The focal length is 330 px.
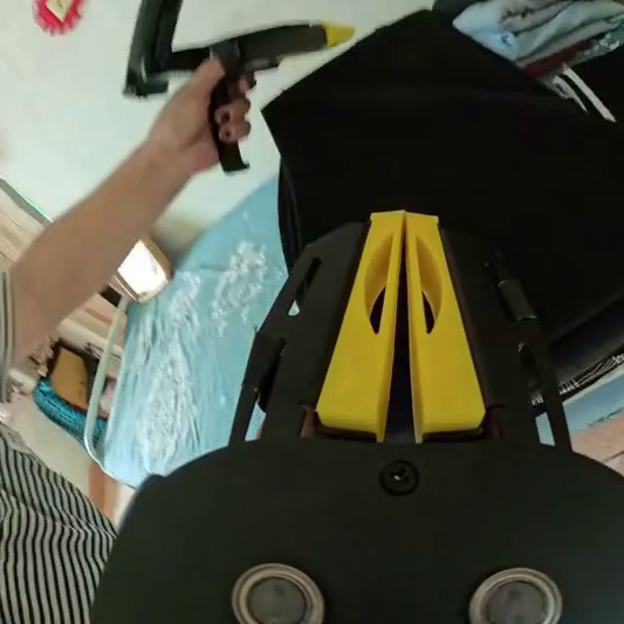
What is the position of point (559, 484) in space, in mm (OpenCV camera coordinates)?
(39, 33, 43)

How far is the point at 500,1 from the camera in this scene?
33.5cm

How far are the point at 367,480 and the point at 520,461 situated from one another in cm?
2.6

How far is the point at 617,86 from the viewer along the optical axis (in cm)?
22.2

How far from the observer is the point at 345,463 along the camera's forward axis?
0.055 meters

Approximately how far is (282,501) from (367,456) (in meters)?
0.016

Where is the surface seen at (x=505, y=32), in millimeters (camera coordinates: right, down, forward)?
(330, -501, 371)

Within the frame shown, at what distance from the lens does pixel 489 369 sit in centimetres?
6.6

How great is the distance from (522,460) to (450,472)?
1.3cm

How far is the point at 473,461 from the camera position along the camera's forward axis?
0.050 metres

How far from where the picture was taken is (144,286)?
1.443 m

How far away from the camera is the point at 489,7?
1.172 ft

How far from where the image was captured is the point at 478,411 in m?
0.062

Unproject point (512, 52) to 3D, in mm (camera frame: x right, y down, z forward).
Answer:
(344, -461, 384)

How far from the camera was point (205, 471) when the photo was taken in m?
0.059

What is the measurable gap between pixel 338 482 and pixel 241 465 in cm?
1.7
